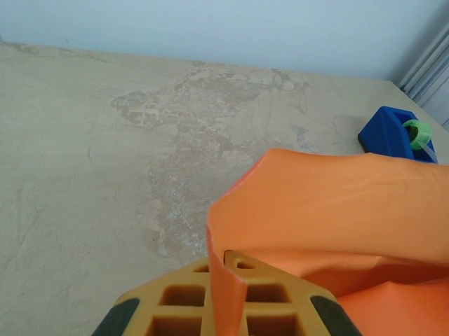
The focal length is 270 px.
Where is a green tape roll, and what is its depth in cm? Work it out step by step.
Location: (419, 131)
Edge pixels: (414, 120), (424, 146)
Size in pixels = sqrt((424 - 414)**2 + (146 - 120)**2) = 28 px
Physical size ~ 4.0 cm
Depth = focal length * physical size / size in pixels = 270 * 4.0 / 28 = 38.6 cm
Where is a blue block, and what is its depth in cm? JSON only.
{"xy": [384, 136], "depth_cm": 41.0}
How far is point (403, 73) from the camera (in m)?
0.74
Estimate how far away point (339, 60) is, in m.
0.67
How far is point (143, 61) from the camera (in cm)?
47.1
